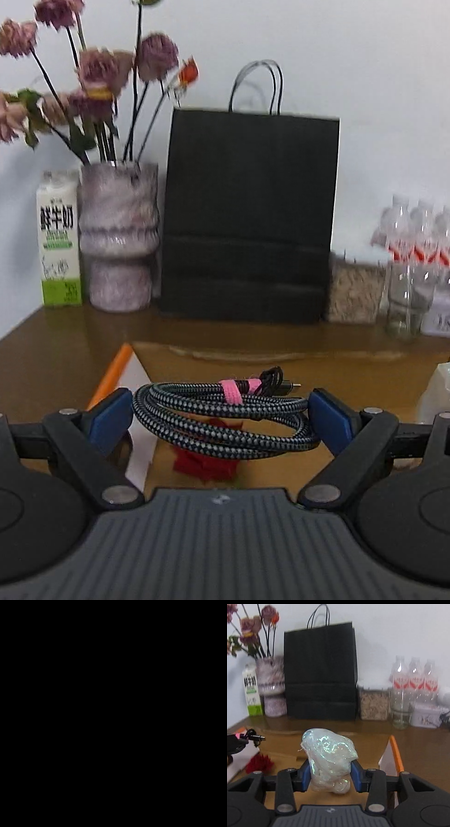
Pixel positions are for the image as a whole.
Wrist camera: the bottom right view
farther from camera: point (422,755) than point (328,704)?
No.
what's the gap in depth from point (252,764) to point (235,688)
0.461 metres.
How far from the camera would you say point (338,621) is?
0.518 metres.
Distance of point (445,696) relative to point (328,704)?
0.438 metres.
